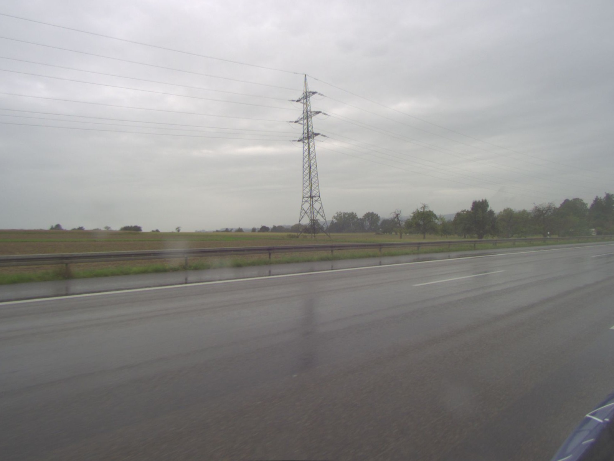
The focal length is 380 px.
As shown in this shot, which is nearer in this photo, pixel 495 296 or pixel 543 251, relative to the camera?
pixel 495 296

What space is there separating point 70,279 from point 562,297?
12831 mm

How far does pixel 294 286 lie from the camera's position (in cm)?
947

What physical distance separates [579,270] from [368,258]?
813cm

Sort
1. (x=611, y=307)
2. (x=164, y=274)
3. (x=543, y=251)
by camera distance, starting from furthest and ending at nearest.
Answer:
(x=543, y=251) → (x=164, y=274) → (x=611, y=307)

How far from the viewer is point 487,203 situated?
69938 millimetres

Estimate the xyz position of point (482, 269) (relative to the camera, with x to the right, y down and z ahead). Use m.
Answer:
(6.36, 1.34, 14.09)

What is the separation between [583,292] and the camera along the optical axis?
897 cm

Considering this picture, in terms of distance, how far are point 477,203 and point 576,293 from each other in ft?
221

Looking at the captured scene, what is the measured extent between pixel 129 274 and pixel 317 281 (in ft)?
20.1

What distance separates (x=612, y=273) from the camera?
1254cm

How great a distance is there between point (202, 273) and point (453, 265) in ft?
31.3

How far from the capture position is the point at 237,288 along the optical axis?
9.32 m

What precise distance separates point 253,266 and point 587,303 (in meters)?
10.3

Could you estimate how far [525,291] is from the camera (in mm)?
8994

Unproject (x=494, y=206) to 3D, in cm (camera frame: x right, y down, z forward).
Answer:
(3428, -417, 7121)

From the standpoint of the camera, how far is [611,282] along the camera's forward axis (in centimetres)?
1055

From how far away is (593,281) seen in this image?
10713mm

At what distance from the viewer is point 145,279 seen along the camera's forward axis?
11.0 meters

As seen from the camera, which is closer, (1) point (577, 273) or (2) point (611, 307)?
(2) point (611, 307)

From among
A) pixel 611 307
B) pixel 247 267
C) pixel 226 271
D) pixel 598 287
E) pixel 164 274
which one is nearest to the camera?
pixel 611 307

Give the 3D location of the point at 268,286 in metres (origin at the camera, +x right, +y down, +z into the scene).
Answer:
(-1.01, 1.36, 9.72)

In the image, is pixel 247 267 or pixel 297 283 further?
pixel 247 267
